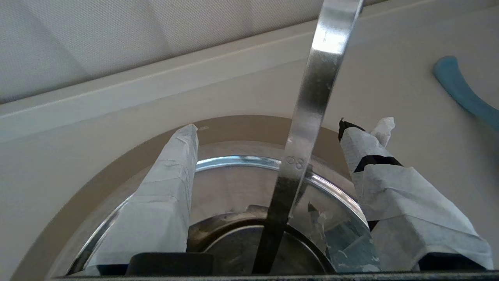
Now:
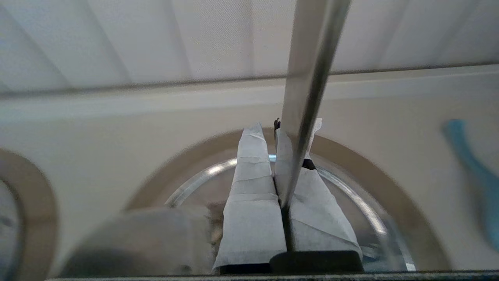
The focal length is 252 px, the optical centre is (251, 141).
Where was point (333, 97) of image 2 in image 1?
[285, 57]
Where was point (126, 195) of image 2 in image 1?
[14, 263]
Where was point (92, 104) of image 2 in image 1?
out of view
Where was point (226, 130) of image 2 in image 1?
[149, 133]
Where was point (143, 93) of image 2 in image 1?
[20, 108]
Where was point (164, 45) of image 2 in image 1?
[15, 30]
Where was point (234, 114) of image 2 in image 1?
[158, 108]
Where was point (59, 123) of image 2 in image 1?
out of view
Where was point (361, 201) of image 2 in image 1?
[345, 193]
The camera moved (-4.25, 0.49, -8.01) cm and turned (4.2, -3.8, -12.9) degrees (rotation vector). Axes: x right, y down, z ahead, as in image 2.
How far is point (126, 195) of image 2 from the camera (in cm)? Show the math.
In image 1: (14, 263)
Lens distortion: small
Corrected for the turn = (14, 263) rotated by (-4.2, 3.8, 12.9) degrees = (15, 225)
Disparity in x = 15 - 126 = -111 px
Pixels from centre = 15 - 251 = -236 px
Depth = (focal length × move right - pixels from centre × move ahead) / disparity = (252 × (-4.25) - (-236) × (-8.01)) / (-111) = (-1071 - 1890.36) / (-111) = -2961.36 / (-111) = 26.7 cm
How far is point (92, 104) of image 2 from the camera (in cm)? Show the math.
In image 1: out of view, so can't triangulate
Depth by eye ≈ 31.4 cm
